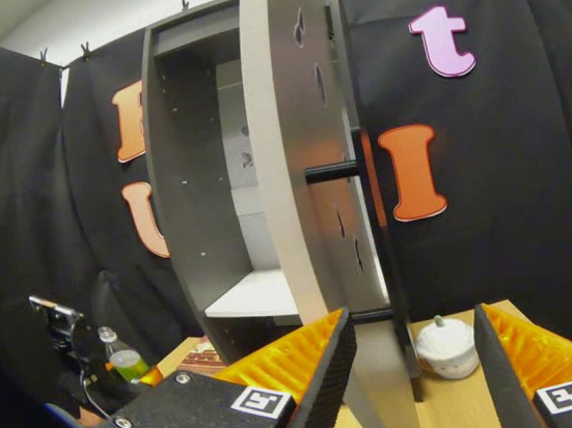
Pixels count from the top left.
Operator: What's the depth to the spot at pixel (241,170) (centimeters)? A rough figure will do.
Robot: 65
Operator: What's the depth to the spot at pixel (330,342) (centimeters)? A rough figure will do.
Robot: 12
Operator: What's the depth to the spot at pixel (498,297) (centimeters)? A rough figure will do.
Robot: 73
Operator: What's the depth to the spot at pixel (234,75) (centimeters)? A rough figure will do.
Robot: 62
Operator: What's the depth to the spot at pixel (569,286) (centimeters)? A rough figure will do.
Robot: 66
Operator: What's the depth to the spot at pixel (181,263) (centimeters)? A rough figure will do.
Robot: 48
